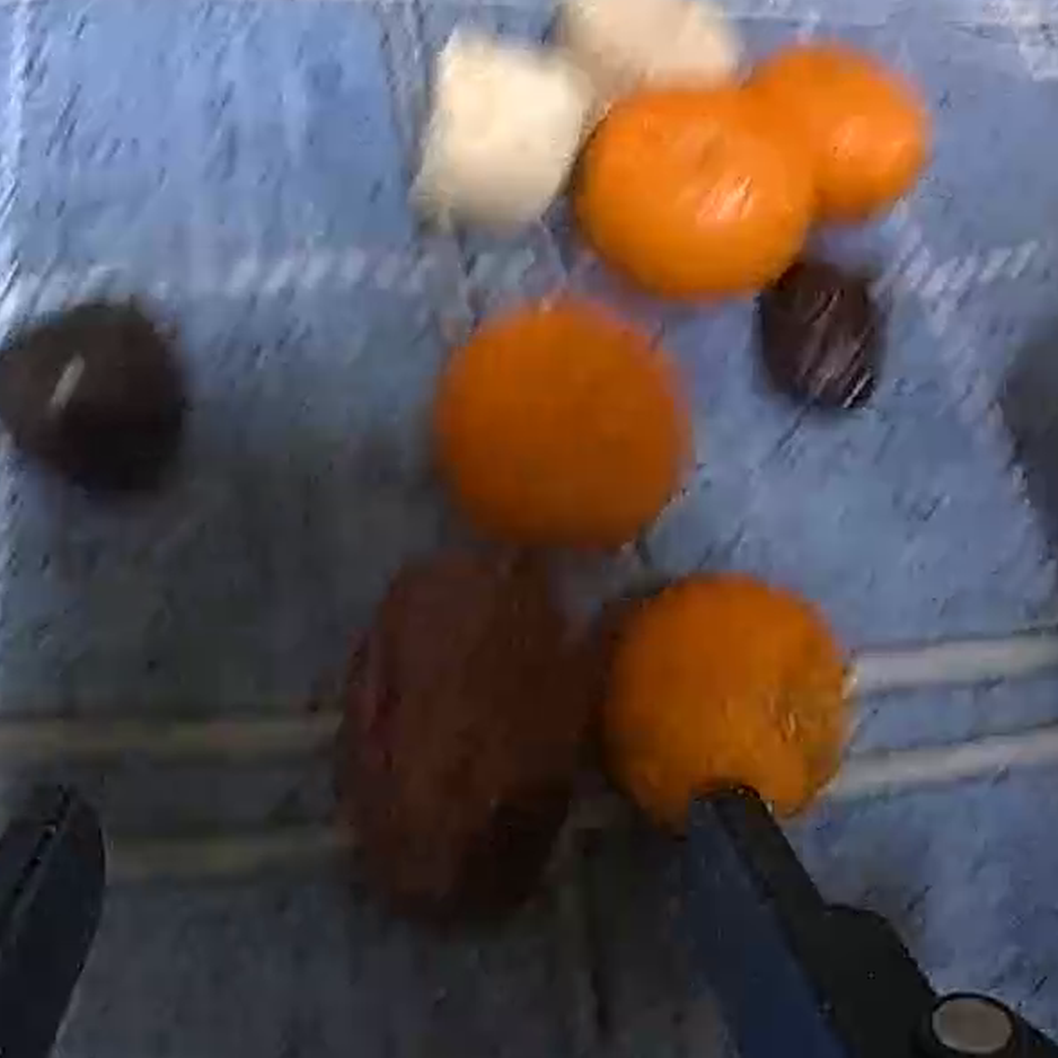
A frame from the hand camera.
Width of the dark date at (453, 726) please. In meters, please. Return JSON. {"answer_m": 0.029}
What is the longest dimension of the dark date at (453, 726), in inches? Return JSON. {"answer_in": 1.7}
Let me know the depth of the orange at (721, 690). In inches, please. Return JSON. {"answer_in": 4.7}
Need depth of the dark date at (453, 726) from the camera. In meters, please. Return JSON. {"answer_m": 0.118}
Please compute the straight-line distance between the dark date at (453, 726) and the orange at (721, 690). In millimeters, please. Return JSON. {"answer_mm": 31}
